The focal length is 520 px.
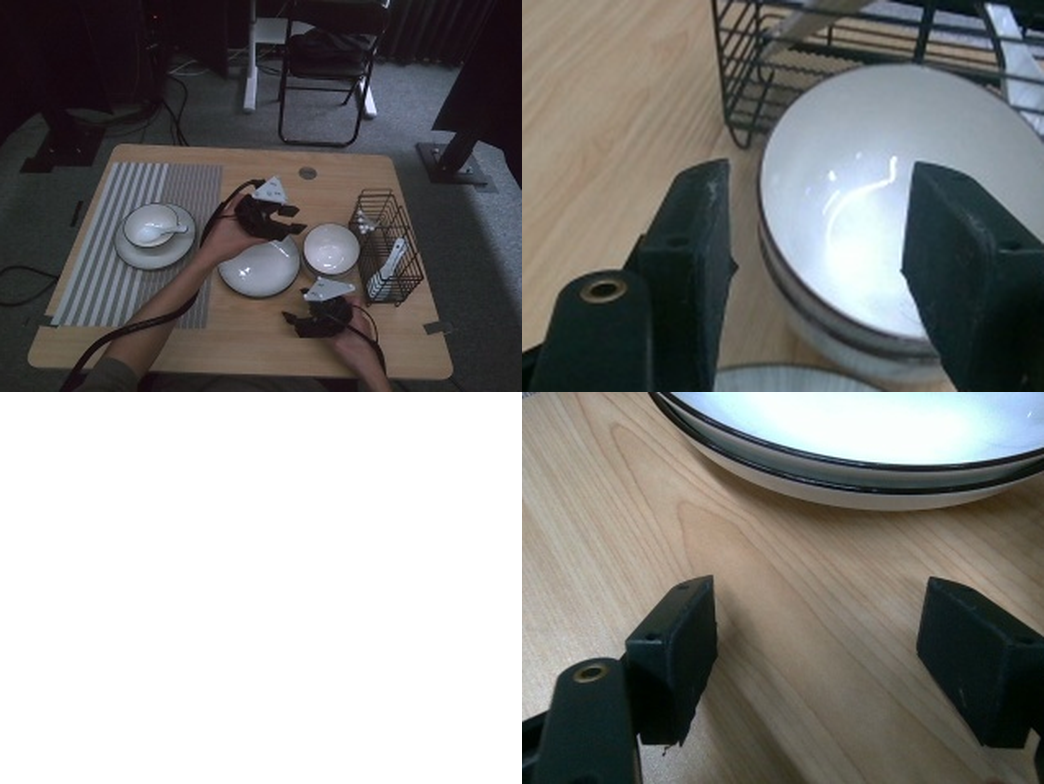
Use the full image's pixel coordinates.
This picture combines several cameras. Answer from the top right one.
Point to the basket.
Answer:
(985, 8)

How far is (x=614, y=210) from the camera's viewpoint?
0.30 metres

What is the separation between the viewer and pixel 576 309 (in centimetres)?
6.1

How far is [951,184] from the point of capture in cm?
9.1

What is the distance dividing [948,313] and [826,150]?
0.440ft

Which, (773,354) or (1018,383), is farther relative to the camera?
(773,354)

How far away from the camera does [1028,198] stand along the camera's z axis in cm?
20.0

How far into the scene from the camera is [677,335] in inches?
2.74

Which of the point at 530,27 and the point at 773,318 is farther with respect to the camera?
the point at 530,27

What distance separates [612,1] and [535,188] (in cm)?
19.8

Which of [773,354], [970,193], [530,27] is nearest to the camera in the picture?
[970,193]

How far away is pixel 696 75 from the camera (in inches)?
14.52

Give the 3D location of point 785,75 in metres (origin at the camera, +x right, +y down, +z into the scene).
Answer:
(0.002, -0.083, 0.361)

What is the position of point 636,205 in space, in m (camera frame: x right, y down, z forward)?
(-0.084, 0.005, 0.299)

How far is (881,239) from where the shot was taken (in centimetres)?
20.6

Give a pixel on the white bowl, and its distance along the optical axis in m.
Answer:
(862, 227), 0.207 m

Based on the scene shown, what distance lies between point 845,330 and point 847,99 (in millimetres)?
93

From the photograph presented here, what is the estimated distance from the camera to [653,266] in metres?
0.07

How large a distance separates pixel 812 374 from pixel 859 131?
9.9 cm
